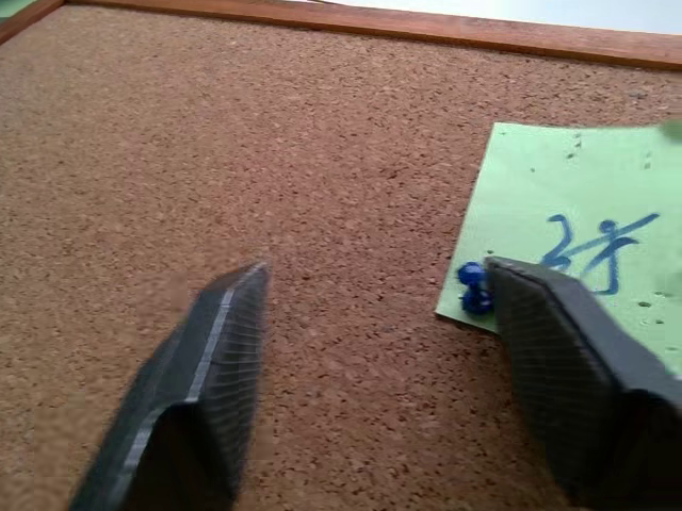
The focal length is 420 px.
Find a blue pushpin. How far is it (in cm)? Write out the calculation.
Location: (472, 286)
Endpoints: (470, 262), (478, 315)
Apparent span = sqrt((478 - 470)^2 + (315 - 262)^2) = 54 px
Actual span ≈ 1.3 cm
Depth = focal length * actual span / apparent span = 420 * 1.3 / 54 = 10.1 cm
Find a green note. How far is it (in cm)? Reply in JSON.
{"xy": [577, 224], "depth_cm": 11.1}
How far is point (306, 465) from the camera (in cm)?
8.7
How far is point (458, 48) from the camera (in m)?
0.168
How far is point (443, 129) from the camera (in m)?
0.141
